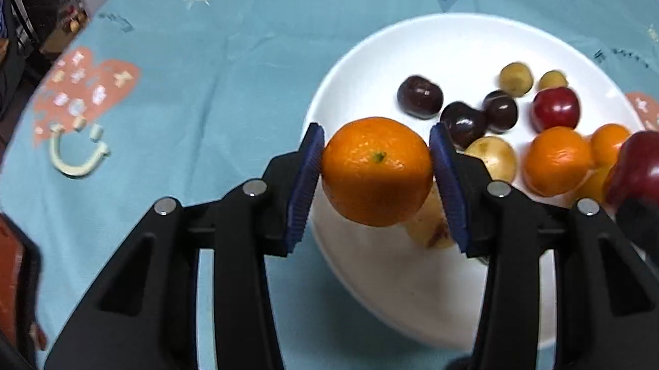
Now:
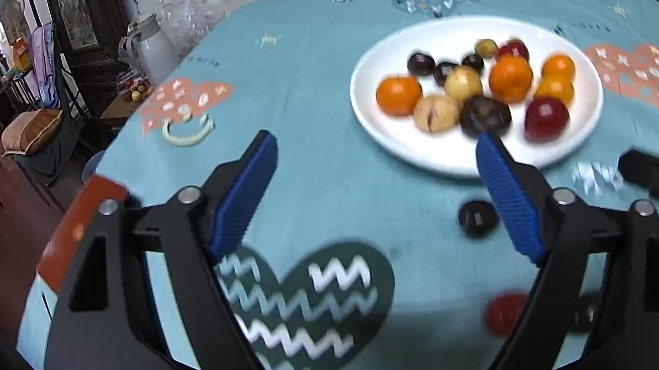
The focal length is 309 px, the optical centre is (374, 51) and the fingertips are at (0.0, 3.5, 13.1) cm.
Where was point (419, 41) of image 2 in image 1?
[421, 46]
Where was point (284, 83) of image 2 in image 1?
[208, 77]
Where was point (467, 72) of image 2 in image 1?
[502, 146]
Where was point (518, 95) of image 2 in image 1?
[565, 192]
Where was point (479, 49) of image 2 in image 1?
[508, 82]
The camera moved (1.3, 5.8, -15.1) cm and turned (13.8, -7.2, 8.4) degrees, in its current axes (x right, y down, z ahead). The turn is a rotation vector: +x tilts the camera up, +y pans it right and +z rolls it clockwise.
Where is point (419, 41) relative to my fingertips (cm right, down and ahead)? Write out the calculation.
Match in image 1: (421, 46)
Lens distortion: small
With the camera's turn undone = (421, 46) rotated by (-13.8, 7.2, -8.4) degrees = (468, 112)
Shift in y = 112 − 41 = 71 px
Pixels from centre = 112 − 51 = 61 px
Depth = (focal length × move down − pixels from centre × move ahead) / shift = (309 × 5.8 − 61 × (-15.1)) / 71 = (1792.2 − (-921.1)) / 71 = 2713.3 / 71 = 38.2 cm
Right of the camera = (x − centre x) × depth / focal length = (419 − 374) × 38.2 / 309 = 5.6 cm
Down from the camera = (y − centre y) × depth / focal length = (41 − 51) × 38.2 / 309 = -1.2 cm
Offset = (right, down, depth) − fingertips = (5.6, -1.2, 38.2) − (0.0, 3.5, 13.1) = (5.6, -4.7, 25.1) cm
Between the fingers? no
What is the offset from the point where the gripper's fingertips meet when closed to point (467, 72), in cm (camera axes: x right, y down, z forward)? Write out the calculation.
Match in image 1: (502, 146)
Lens distortion: large, but it has little effect on this depth
With the camera's turn undone = (502, 146) rotated by (-13.8, 7.2, -8.4) degrees = (589, 218)
Shift in y = 218 − 72 = 146 px
Pixels from centre = 218 − 51 = 167 px
Depth = (focal length × move down − pixels from centre × move ahead) / shift = (309 × 5.8 − 167 × (-15.1)) / 146 = (1792.2 − (-2521.7)) / 146 = 4313.9 / 146 = 29.5 cm
Right of the camera ≈ 9.2 cm
Down from the camera ≈ 2.0 cm
Offset = (right, down, depth) − fingertips = (9.2, 2.0, 29.5) − (0.0, 3.5, 13.1) = (9.2, -1.5, 16.4) cm
Between the fingers? no
